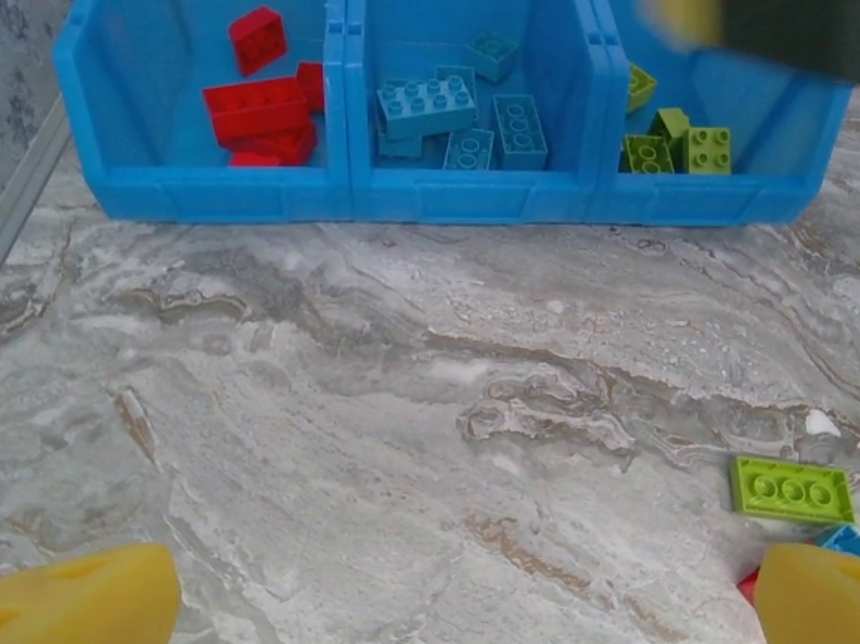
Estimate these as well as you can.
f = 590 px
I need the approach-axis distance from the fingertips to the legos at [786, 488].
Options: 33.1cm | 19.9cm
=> 19.9cm
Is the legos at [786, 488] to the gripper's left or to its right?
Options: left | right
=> right
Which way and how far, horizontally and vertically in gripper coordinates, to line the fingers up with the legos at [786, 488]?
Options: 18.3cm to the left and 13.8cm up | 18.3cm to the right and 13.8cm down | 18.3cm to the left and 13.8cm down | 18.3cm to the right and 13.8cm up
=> 18.3cm to the right and 13.8cm down
